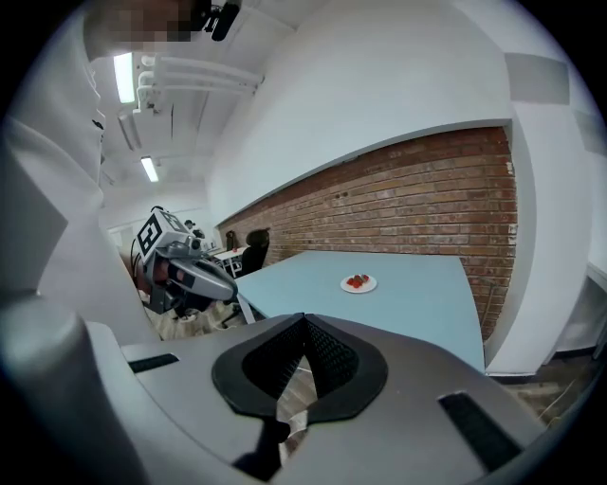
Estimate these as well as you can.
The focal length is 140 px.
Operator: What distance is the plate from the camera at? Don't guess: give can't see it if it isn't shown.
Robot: roughly 0.542 m
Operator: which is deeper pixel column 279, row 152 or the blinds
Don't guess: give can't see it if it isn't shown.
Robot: can't see it
